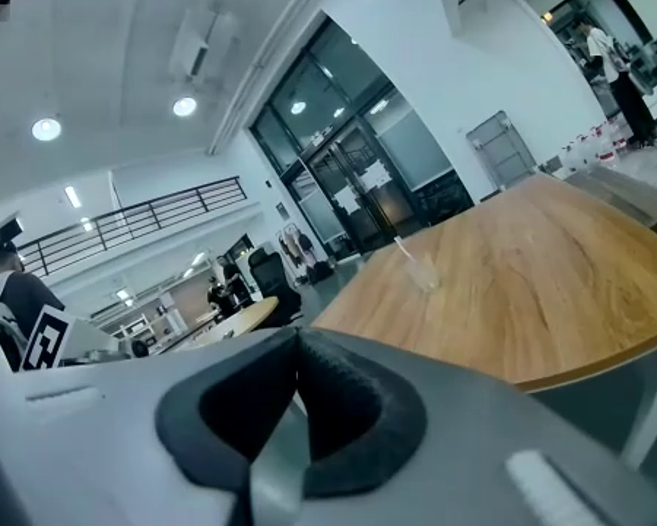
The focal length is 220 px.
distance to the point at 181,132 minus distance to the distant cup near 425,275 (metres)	3.63
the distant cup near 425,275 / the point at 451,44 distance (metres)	3.48
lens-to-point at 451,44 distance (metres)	1.89
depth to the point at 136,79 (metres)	2.28
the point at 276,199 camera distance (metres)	4.97
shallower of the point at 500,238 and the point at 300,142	point at 500,238
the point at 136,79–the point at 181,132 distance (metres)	1.95
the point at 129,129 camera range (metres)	3.20
